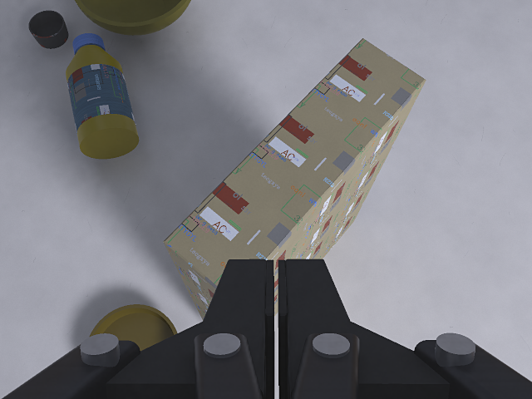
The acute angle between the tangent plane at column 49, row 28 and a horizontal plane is 0°.
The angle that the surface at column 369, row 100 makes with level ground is 0°.
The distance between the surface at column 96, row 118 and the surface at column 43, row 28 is 7 inches.
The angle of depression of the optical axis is 67°.
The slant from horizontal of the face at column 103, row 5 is 40°.
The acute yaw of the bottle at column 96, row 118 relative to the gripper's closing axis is 73°.
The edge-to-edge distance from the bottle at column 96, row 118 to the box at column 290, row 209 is 6 inches.
